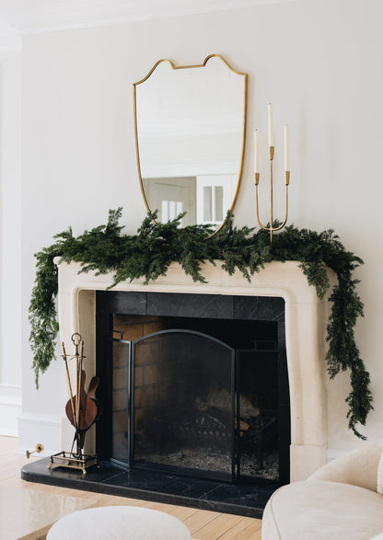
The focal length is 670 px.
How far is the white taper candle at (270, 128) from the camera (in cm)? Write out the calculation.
Opposite edges: (270, 103), (271, 147)
Actual span ≈ 21.1 cm
Apparent span = √((271 - 270)² + (147 - 103)²) = 44 px
Distance = focal length × actual span / apparent span = 670 × 21.1 / 44 = 321.3 cm
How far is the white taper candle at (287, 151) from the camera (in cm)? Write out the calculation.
Opposite edges: (286, 125), (287, 171)
Actual span ≈ 22.1 cm
Apparent span = √((287 - 286)² + (171 - 125)²) = 46 px
Distance = focal length × actual span / apparent span = 670 × 22.1 / 46 = 321.9 cm
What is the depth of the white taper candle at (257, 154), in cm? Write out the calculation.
Opposite edges: (256, 129), (256, 173)
Actual span ≈ 21.4 cm
Apparent span = 173 - 129 = 44 px
Distance = focal length × actual span / apparent span = 670 × 21.4 / 44 = 325.9 cm
